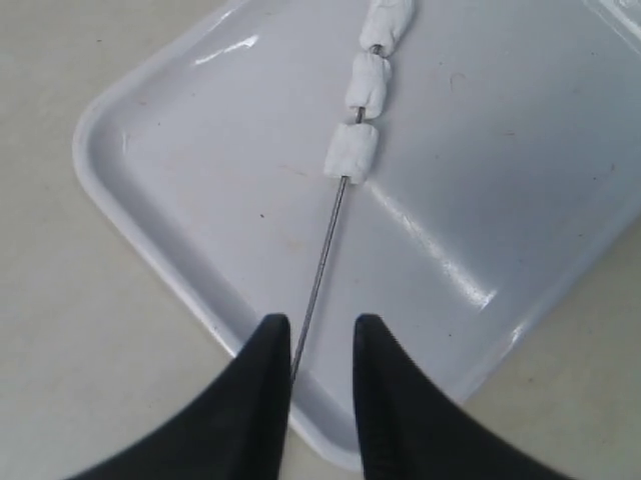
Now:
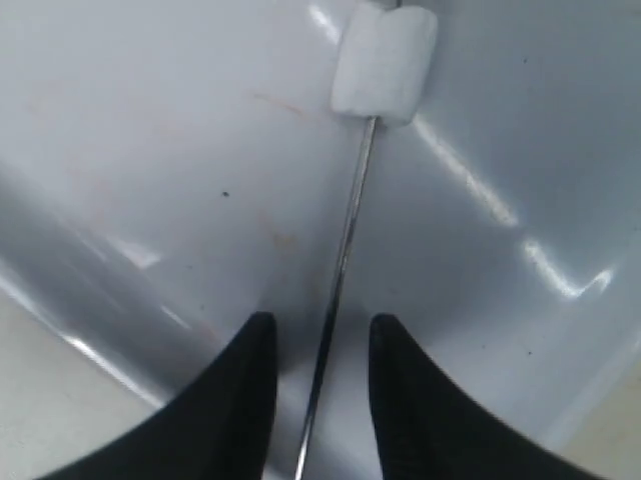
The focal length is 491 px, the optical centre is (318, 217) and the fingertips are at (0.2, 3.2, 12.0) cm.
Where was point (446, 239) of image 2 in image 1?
[386, 255]
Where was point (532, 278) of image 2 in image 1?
[447, 286]
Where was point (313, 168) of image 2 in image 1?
[308, 206]
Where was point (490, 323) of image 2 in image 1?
[417, 312]
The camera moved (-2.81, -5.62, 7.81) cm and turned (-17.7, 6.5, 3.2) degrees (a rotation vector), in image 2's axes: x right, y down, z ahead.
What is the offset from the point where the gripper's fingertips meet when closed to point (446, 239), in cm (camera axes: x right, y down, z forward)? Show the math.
In image 1: (386, 255)
Lens distortion: small
Without the rotation = (386, 255) rotated by (17.7, -6.5, -3.2) degrees = (328, 99)
Shift in y = 99 - 239 = -140 px
Pixels from centre = 99 - 217 = -118 px
Depth = (focal length × move down - pixels from centre × move ahead) / shift = (491 × (-5.62) - (-118) × 7.81) / (-140) = (-2759.42 - (-921.58)) / (-140) = -1837.84 / (-140) = 13.1 cm
Right of the camera = (x - centre x) × depth / focal length = (446 - 318) × 13.1 / 491 = 3.4 cm
Down from the camera = (y - centre y) × depth / focal length = (239 - 217) × 13.1 / 491 = 0.6 cm
Offset = (right, down, depth) - fingertips = (3.4, 0.6, 13.1) - (0.2, 3.2, 12.0) = (3.2, -2.6, 1.1) cm
Between the fingers? no
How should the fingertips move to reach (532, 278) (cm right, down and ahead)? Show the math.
In image 1: (447, 286)
Lens distortion: small
Without the rotation = (447, 286) rotated by (17.7, -6.5, -3.2) degrees = (389, 127)
Shift in y = 127 - 278 = -151 px
Pixels from centre = 127 - 217 = -90 px
Depth = (focal length × move down - pixels from centre × move ahead) / shift = (491 × (-5.62) - (-90) × 7.81) / (-151) = (-2759.42 - (-702.9)) / (-151) = -2056.52 / (-151) = 13.6 cm
Right of the camera = (x - centre x) × depth / focal length = (532 - 318) × 13.6 / 491 = 5.9 cm
Down from the camera = (y - centre y) × depth / focal length = (278 - 217) × 13.6 / 491 = 1.7 cm
Offset = (right, down, depth) - fingertips = (5.9, 1.7, 13.6) - (0.2, 3.2, 12.0) = (5.7, -1.5, 1.6) cm
Between the fingers? no
